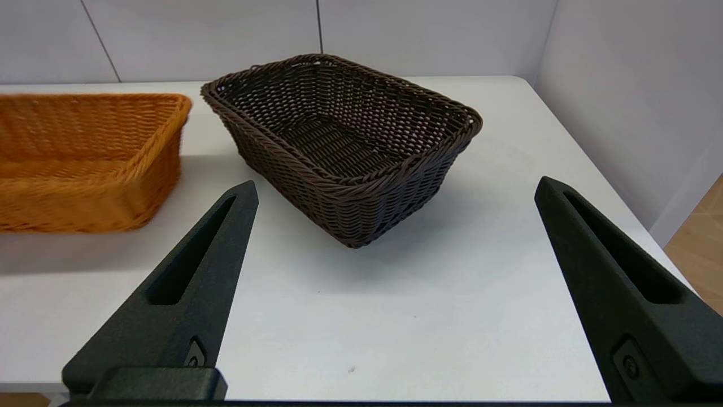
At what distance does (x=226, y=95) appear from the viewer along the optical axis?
0.45 meters

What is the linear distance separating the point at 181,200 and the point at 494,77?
607 mm

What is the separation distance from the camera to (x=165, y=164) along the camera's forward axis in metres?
0.39

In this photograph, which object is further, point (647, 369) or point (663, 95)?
point (663, 95)

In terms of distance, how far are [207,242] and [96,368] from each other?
3.8 centimetres

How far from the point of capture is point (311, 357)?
0.902 ft

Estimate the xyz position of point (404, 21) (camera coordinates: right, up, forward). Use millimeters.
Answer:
(76, 329, 650)

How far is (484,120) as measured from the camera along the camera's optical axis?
1.882ft

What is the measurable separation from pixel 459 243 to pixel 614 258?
0.28 metres

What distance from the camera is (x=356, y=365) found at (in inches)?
10.60

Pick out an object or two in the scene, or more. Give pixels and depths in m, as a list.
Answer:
- dark basket (339, 130): 0.520 m
- orange-tan basket (85, 164): 0.493 m

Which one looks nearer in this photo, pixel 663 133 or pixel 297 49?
pixel 663 133

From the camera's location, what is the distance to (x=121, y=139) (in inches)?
19.08

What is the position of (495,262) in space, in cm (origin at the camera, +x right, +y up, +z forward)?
(12.5, -5.3, 34.3)

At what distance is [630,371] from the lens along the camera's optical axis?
7.7cm

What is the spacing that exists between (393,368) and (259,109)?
368 mm

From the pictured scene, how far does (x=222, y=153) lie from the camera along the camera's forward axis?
516 millimetres

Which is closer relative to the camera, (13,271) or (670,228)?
(13,271)
